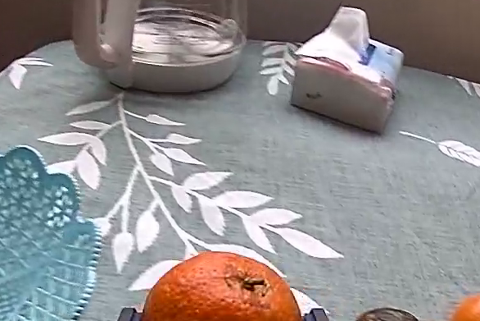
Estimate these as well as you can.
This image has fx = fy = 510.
Prompt: For my lab report, what is the width of the tissue pack at column 345, row 75, in centimetres?
Response: 9.6

